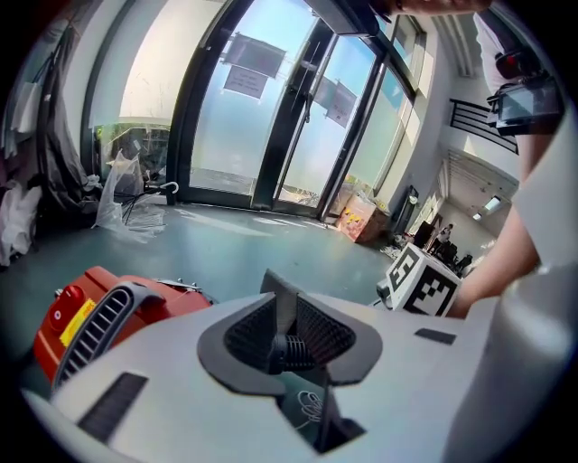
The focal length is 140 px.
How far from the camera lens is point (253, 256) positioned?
31.29 inches

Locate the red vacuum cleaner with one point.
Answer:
[98,311]

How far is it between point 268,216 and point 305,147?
75.6cm

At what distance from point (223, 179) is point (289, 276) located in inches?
37.09

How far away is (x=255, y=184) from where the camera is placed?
119.4 cm

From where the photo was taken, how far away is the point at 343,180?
154.0 centimetres

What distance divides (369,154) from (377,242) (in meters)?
1.251

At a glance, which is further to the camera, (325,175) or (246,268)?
(325,175)

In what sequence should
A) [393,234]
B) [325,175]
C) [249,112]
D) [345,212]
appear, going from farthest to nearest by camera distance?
[393,234] > [345,212] > [325,175] > [249,112]

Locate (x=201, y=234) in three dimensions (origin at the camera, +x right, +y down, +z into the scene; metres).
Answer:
(-0.547, 0.025, 0.781)

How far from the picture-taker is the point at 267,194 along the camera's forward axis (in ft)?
4.234

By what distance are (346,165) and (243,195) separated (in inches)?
46.79

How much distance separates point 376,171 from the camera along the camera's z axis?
1734 millimetres

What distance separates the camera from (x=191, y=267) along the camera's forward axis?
0.567 meters

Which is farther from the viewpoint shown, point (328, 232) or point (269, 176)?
point (328, 232)

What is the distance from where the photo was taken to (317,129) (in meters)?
1.101

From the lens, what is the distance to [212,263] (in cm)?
63.5

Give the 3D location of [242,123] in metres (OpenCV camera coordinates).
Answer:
(-0.353, -0.831, 0.866)
